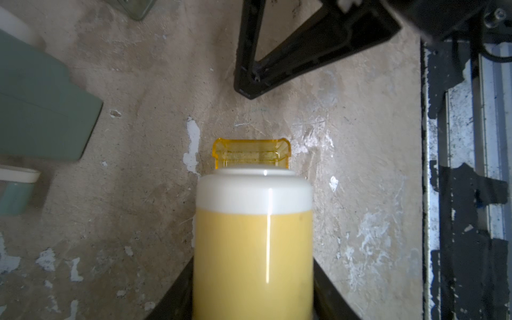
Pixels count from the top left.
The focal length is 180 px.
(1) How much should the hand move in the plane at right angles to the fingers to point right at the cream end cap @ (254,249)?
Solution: left: 0.000 meters and up: 0.034 meters
